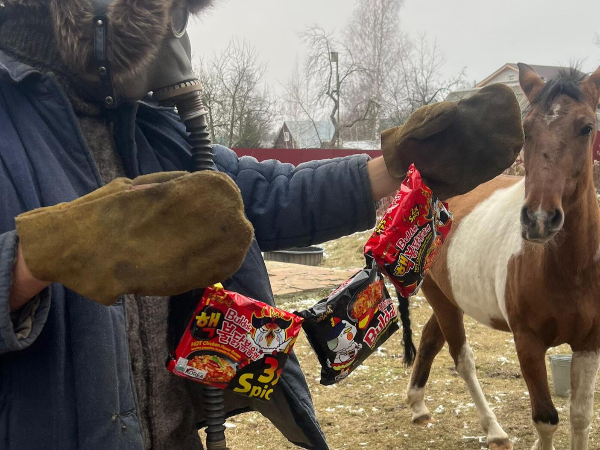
[request] What's the range from the camera to the point at <544, 174>?
[reply] 9.3 ft.
[request] Checking: how far is the brown and white horse near <533, 272> from the suede mitten near <139, 236>?
[reply] 7.2 ft.
[request] How far off is the point at <544, 174> from the point at <278, 206>?
[reply] 4.7 ft.
[request] I'd like the distance from the camera to the suede mitten near <139, 236>.
[reply] 3.7 ft.
[request] How far is the point at <493, 99> located from the point at <416, 147>?
[reply] 0.5 ft.
[request] Check the photo: how much farther is the brown and white horse near <533, 272> than the point at <278, 206>?
[reply] 4.8 ft.
